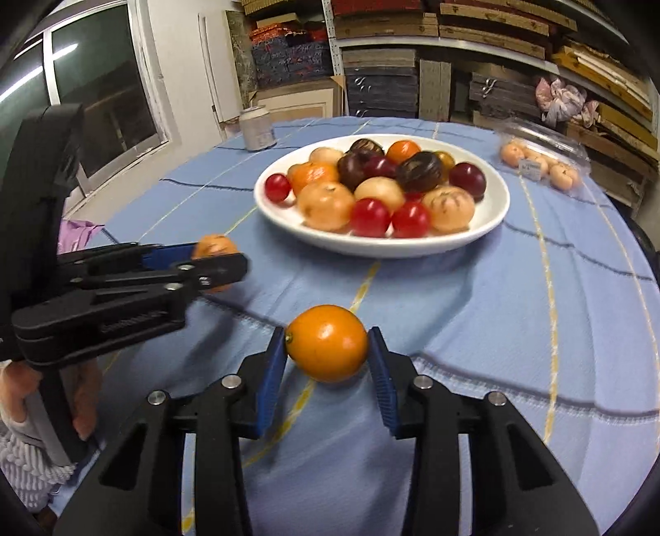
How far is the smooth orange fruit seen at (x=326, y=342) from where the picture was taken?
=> ~10.6 cm
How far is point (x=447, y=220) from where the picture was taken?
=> ~17.0 cm
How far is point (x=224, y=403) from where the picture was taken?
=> ~6.5 cm
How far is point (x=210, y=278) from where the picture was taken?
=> ~12.9 cm
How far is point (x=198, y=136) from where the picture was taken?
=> ~120.0 cm
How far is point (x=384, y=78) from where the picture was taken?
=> ~100.3 cm
